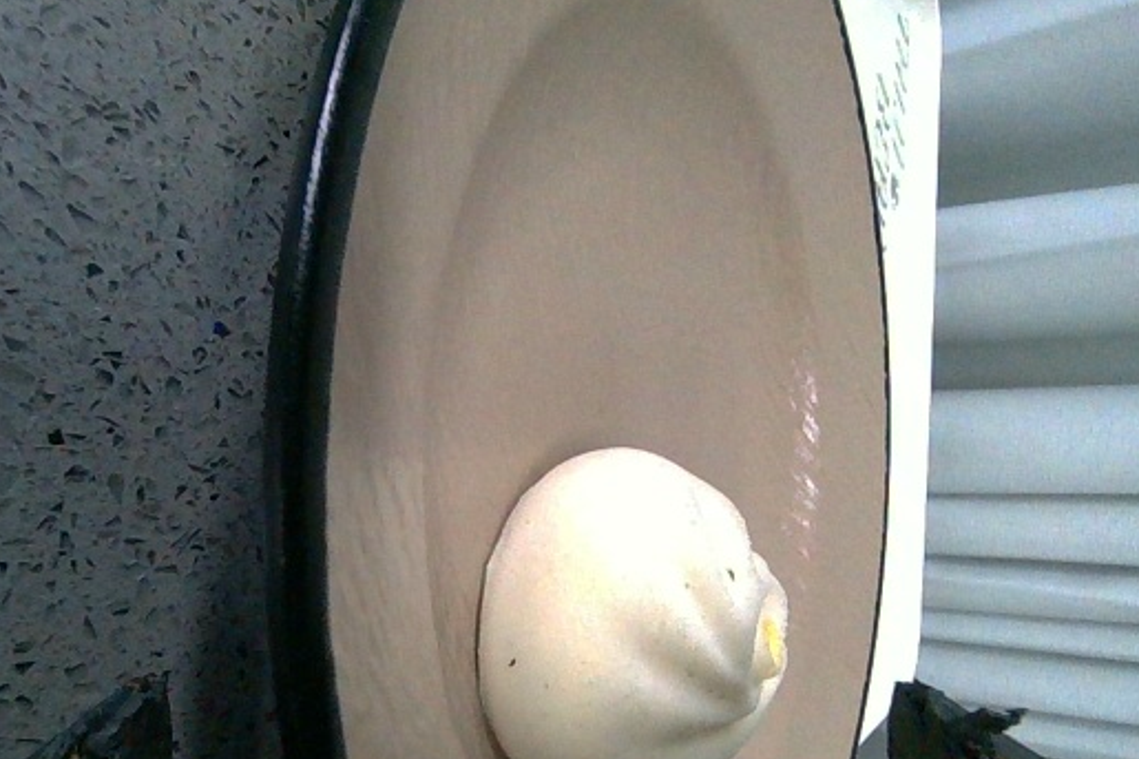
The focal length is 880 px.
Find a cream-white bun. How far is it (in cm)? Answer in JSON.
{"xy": [633, 616], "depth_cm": 12.3}
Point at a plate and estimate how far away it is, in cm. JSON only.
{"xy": [584, 229], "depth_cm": 16.4}
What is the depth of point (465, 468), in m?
0.136
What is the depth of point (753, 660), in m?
0.127
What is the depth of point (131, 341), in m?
0.117
